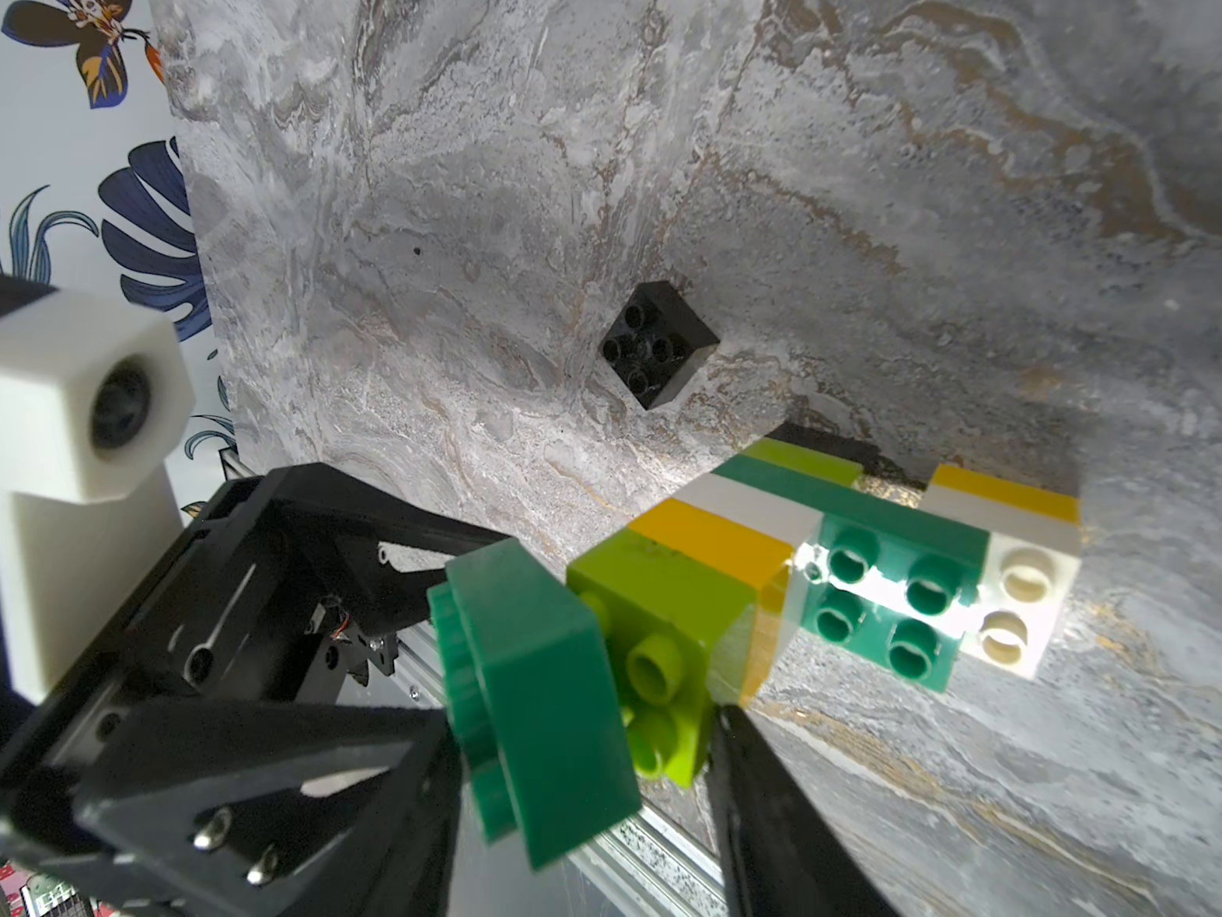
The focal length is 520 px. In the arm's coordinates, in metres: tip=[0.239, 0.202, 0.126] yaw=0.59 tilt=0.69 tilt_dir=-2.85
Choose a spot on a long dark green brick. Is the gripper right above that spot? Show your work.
Long dark green brick: at (540, 702)
Going straight down, the gripper lands at: (597, 736)
Offset right in the image ≈ 0.000 m
Offset up in the image ≈ 0.017 m
Image right, in the arm's axes = (cos(yaw), sin(yaw)) = (cos(0.59), sin(0.59)) = (0.831, 0.556)
Image up, in the arm's axes = (-sin(yaw), cos(yaw)) = (-0.556, 0.831)
Move = offset right × image right + offset up × image up = 0.000 × (0.831, 0.556) + 0.017 × (-0.556, 0.831) = (-0.009, 0.014) m
New position = tip + move = (0.239, 0.202) + (-0.009, 0.014) = (0.230, 0.216) m
Distance to move = √((-0.009)² + 0.014²) = 0.017 m
Lined up (within 0.02 m)? 0.017 < 0.02, so yes
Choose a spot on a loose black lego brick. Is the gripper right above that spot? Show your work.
Loose black lego brick: at (657, 354)
Going straight down, the gripper lands at: (597, 736)
Offset right in the image ≈ -0.052 m (measured in the arm's xy plane; from this camera angle, the point appears right of the landing spot)
Offset up in the image ≈ 0.052 m
Image right, in the arm's axes = (cos(yaw), sin(yaw)) = (cos(0.59), sin(0.59)) = (0.831, 0.556)
Image up, in the arm's axes = (-sin(yaw), cos(yaw)) = (-0.556, 0.831)
Move = offset right × image right + offset up × image up = -0.052 × (0.831, 0.556) + 0.052 × (-0.556, 0.831) = (-0.072, 0.014) m
New position = tip + move = (0.239, 0.202) + (-0.072, 0.014) = (0.167, 0.216) m
Distance to move = √((-0.072)² + 0.014²) = 0.073 m
Lined up (within 0.02 m)? 0.073 ≥ 0.02, so no
